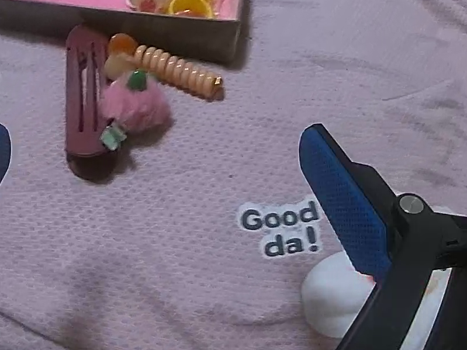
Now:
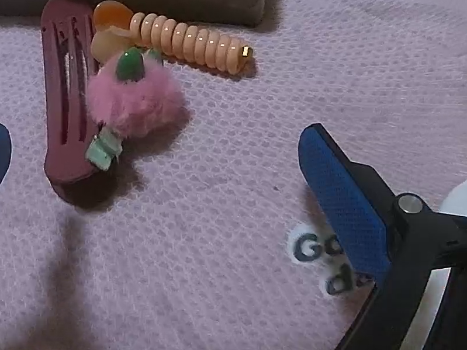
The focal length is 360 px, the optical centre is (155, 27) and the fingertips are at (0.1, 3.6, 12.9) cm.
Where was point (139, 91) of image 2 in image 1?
[142, 98]
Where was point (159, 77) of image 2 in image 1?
[156, 92]
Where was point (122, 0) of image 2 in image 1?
[130, 34]
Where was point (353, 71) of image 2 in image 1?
[296, 103]
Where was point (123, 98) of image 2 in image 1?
[130, 102]
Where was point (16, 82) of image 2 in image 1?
[41, 85]
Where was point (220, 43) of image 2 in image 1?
[200, 73]
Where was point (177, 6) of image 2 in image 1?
[170, 43]
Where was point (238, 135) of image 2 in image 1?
[207, 138]
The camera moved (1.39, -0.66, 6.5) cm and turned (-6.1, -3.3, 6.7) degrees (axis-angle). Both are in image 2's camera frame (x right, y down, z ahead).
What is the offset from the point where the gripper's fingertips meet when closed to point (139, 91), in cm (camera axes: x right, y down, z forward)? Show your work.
In image 1: (142, 98)
Lens distortion: small
With the camera's turn undone = (142, 98) rotated by (6.1, 3.3, -6.7) degrees = (169, 59)
Disparity in y = 59 - 91 = -32 px
Pixels from centre = 59 - 27 = 32 px
Depth = (focal length * move down - pixels from centre * move ahead) / disparity = (360 * (-0.66) - 32 * 6.5) / (-32) = (-237.6 - 208) / (-32) = -445.6 / (-32) = 13.9 cm
Right of the camera = (x - centre x) * depth / focal length = (139 - 155) * 13.9 / 360 = -0.6 cm
Down from the camera = (y - centre y) * depth / focal length = (91 - 27) * 13.9 / 360 = 2.5 cm
From the fingertips = (right, down, depth) - fingertips = (-0.6, 2.5, 13.9) - (0.1, 3.6, 12.9) = (-0.7, -1.1, 1.0) cm
Would the fingertips close on that exact spot? maybe
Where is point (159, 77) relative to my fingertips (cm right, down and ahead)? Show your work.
In image 1: (156, 92)
Lens distortion: small
With the camera's turn undone = (156, 92) rotated by (6.1, 3.3, -6.7) degrees = (182, 51)
Disparity in y = 51 - 77 = -26 px
Pixels from centre = 51 - 27 = 24 px
Depth = (focal length * move down - pixels from centre * move ahead) / disparity = (360 * (-0.66) - 24 * 6.5) / (-26) = (-237.6 - 156) / (-26) = -393.6 / (-26) = 15.1 cm
Right of the camera = (x - centre x) * depth / focal length = (159 - 155) * 15.1 / 360 = 0.2 cm
Down from the camera = (y - centre y) * depth / focal length = (77 - 27) * 15.1 / 360 = 2.1 cm
From the fingertips = (right, down, depth) - fingertips = (0.2, 2.1, 15.1) - (0.1, 3.6, 12.9) = (0.1, -1.5, 2.2) cm
Would the fingertips close on that exact spot? no
